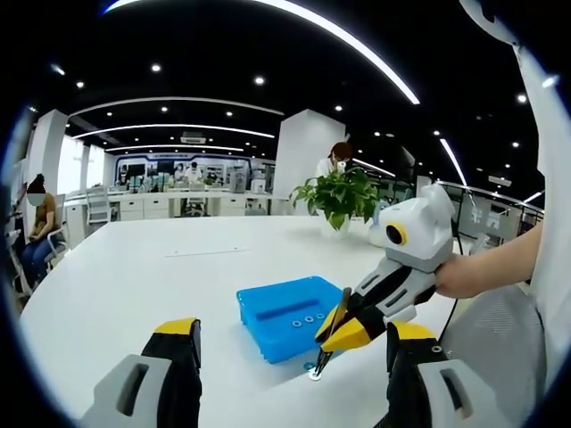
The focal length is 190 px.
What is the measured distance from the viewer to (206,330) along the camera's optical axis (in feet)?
0.78

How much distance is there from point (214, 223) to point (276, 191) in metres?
2.84

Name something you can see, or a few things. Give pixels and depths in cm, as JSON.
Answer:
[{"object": "container", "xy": [268, 308], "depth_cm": 30.3}, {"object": "potted plant", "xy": [338, 199], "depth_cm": 70.7}]

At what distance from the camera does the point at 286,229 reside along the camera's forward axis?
0.93m

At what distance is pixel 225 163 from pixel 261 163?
3.387 ft

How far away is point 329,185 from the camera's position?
2.497 ft

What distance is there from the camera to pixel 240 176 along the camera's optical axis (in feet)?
10.40

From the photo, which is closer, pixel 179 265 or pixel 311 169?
pixel 179 265

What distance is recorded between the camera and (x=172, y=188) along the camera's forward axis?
13.527 feet

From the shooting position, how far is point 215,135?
14.178ft

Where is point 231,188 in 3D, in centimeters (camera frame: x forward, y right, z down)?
(318.3, -117.0, -78.7)

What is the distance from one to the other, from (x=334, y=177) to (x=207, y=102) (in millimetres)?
3756

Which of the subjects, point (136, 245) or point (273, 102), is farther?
point (273, 102)

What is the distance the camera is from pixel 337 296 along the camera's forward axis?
313mm

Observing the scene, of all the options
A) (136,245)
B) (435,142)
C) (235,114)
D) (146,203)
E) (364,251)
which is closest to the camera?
(136,245)

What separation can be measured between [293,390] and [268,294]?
0.17 m

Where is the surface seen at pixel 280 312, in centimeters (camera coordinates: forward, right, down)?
(30.8, -2.8, 14.0)

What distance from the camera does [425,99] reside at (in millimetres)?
1753
